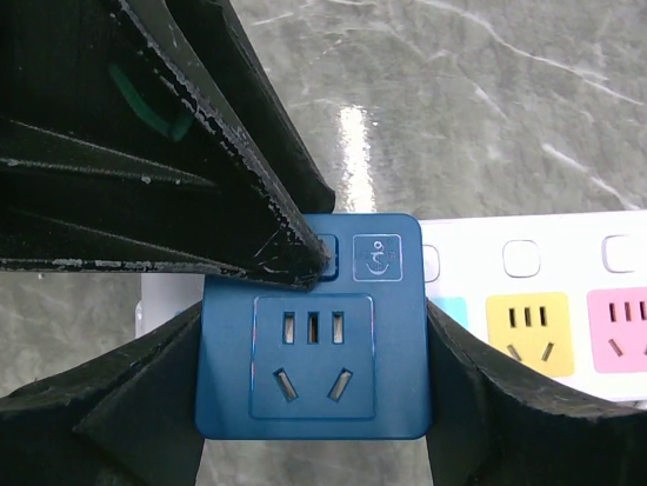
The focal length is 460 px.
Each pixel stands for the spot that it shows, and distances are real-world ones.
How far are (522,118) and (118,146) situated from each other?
205 millimetres

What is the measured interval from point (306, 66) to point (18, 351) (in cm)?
19.1

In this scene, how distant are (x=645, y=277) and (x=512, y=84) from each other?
0.366 ft

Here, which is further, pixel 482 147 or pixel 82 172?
pixel 482 147

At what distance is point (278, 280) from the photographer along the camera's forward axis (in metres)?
0.112

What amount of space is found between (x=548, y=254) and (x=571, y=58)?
0.115 metres

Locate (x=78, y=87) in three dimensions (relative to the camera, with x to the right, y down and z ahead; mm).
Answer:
(-40, -25, 77)

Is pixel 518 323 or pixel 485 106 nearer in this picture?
pixel 518 323

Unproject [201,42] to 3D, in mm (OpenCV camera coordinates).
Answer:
(-27, -45, 105)

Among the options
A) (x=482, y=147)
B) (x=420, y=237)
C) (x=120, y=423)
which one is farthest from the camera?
(x=482, y=147)

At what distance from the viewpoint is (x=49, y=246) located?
0.089 m

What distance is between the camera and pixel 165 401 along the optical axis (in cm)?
10.1

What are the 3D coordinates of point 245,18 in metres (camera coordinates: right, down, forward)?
(-0.039, -0.113, 0.234)

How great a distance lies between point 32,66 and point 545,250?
18.2 centimetres

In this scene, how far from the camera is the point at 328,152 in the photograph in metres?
0.227

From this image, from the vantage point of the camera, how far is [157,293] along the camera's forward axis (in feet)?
0.613

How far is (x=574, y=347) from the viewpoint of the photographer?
0.182m

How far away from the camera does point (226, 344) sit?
0.118 meters

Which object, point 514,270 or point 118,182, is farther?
point 514,270

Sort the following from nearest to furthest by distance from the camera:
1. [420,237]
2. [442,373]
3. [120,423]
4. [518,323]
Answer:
[120,423]
[442,373]
[420,237]
[518,323]

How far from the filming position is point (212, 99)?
0.262 feet

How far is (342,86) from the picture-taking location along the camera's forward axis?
0.757 ft

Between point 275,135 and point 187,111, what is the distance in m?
0.043
